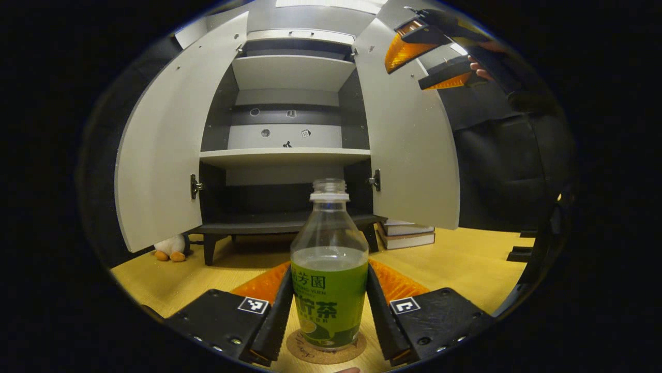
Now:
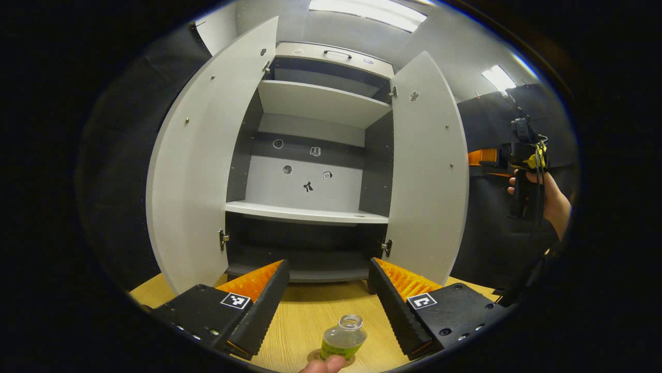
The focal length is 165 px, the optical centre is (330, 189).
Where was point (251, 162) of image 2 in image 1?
[230, 131]
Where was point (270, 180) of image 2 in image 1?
[249, 144]
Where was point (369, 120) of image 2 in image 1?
[338, 82]
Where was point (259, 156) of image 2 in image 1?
[238, 126]
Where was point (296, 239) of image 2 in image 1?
[282, 201]
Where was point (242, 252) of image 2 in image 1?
[225, 218]
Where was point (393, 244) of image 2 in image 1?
[381, 174]
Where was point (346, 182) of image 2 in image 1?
[326, 137]
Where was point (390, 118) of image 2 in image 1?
[356, 74]
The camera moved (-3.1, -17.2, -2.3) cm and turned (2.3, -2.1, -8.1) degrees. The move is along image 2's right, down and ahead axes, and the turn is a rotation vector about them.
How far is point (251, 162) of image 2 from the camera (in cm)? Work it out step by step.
In image 1: (230, 131)
Lens distortion: too large to triangulate
Estimated depth ≈ 59.9 cm
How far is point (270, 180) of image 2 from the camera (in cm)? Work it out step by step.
In image 1: (249, 144)
Lens distortion: too large to triangulate
Estimated depth ≈ 61.9 cm
